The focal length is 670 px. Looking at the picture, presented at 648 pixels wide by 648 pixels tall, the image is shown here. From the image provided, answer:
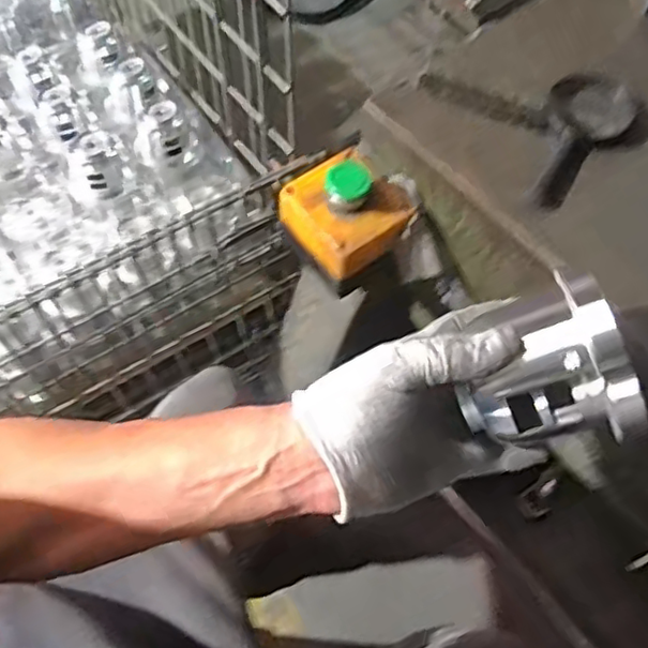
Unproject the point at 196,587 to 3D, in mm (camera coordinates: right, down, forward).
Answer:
(-97, 201, 511)

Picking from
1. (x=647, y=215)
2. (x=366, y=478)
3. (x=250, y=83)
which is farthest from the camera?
(x=250, y=83)

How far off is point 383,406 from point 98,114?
35.67 inches

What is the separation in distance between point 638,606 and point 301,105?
126.1cm

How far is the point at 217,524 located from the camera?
339mm

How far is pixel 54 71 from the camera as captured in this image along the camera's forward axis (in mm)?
1007

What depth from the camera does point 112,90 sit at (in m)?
1.00

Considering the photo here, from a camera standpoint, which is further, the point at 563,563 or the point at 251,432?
the point at 563,563

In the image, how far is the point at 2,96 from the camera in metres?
1.01

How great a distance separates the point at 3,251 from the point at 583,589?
938 millimetres

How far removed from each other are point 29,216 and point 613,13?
0.77 metres

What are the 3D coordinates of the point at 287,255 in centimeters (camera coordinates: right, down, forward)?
(-5.4, -10.3, 100.2)

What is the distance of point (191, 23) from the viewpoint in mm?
916

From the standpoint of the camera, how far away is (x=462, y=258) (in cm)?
50.3

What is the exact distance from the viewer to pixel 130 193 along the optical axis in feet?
3.11

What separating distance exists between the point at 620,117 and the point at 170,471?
38.0cm

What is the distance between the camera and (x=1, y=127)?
3.025 ft

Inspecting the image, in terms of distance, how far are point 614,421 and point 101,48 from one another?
96.9 centimetres

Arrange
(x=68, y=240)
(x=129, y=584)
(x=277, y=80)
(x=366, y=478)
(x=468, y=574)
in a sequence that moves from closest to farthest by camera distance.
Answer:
(x=366, y=478), (x=129, y=584), (x=277, y=80), (x=68, y=240), (x=468, y=574)

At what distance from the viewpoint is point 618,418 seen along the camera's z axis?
32.4 cm

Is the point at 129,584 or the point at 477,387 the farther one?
the point at 129,584

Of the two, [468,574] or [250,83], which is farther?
[468,574]

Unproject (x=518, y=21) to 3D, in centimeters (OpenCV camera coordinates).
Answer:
(15.7, -24.3, 53.2)
